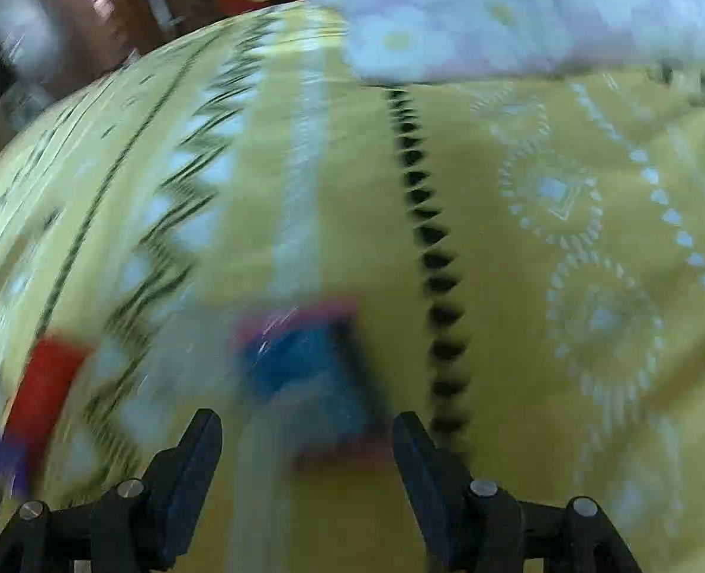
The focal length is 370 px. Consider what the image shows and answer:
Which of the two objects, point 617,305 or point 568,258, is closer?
point 617,305

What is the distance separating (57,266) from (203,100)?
0.901 feet

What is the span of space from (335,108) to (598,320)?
275 mm

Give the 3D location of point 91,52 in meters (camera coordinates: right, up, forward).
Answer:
(-1.956, 1.971, 1.878)

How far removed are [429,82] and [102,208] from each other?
0.35 meters

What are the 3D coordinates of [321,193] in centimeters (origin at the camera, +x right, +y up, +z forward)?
(-2.0, 6.4, 24.2)

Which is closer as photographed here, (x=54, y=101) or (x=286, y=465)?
(x=286, y=465)

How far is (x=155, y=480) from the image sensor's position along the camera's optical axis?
0.07m

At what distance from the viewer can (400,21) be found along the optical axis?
11.45 inches

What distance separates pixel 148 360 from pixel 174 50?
2.609 feet

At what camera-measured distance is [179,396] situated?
176 millimetres

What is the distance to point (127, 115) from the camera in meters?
0.44

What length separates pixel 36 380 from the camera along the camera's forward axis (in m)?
0.19

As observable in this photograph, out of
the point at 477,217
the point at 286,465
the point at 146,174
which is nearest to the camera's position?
the point at 286,465

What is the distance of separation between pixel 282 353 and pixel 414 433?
0.239ft

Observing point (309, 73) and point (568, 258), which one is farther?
point (309, 73)

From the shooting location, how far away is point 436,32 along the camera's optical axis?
28.4 cm

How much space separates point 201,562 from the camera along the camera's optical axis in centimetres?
12.1

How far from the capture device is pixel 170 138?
0.35 meters

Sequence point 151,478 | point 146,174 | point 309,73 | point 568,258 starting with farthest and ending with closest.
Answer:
point 309,73 > point 146,174 > point 568,258 > point 151,478

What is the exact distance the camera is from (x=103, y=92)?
587 mm

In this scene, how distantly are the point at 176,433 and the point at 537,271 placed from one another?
0.21 meters

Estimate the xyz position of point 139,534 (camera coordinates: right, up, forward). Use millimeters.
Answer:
(-44, -52, 53)
